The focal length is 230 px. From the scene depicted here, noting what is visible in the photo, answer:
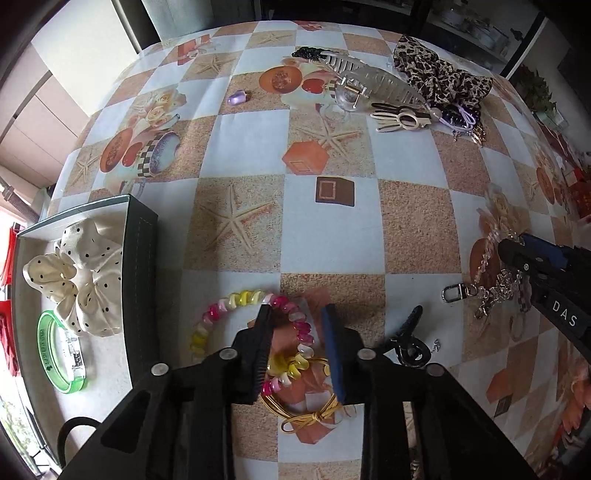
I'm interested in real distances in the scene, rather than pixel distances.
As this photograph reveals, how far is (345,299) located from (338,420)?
8.0 cm

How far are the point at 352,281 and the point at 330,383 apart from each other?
6.4 cm

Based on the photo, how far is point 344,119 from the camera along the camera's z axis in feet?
0.525

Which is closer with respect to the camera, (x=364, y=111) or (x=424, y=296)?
(x=424, y=296)

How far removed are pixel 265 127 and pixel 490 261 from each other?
0.686ft

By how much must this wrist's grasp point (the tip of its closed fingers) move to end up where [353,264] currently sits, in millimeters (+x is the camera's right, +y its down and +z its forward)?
(33, -27, 4)

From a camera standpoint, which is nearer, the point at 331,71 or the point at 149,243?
the point at 149,243

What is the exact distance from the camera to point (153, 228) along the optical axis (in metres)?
0.133

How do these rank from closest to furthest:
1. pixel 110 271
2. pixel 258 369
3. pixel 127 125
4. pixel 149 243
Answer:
1. pixel 258 369
2. pixel 110 271
3. pixel 149 243
4. pixel 127 125

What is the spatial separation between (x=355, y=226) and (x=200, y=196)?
107mm

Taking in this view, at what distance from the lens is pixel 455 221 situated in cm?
14.2

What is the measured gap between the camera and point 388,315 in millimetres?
128

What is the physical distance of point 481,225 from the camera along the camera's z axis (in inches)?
5.59

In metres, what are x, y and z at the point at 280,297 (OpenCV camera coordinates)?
(-0.010, 0.026, 0.129)

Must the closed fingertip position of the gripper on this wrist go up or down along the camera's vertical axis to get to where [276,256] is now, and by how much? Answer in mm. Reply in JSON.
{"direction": "up", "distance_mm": 33}

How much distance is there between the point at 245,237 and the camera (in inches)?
5.44

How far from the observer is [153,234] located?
133 millimetres

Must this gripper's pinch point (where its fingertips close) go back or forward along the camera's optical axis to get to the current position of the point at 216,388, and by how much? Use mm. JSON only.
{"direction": "back", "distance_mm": 74}

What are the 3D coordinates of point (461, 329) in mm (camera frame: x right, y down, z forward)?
(116, 55, 125)

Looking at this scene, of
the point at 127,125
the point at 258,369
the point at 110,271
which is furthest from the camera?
the point at 127,125

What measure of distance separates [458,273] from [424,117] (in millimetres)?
137

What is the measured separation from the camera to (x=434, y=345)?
12.3 cm

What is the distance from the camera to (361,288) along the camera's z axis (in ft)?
0.432

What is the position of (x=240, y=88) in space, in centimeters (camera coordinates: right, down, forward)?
(-5.4, -15.4, 17.0)

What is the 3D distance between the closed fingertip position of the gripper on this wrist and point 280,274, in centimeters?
2.4

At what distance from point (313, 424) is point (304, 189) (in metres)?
0.152

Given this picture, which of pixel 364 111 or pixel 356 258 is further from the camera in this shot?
pixel 364 111
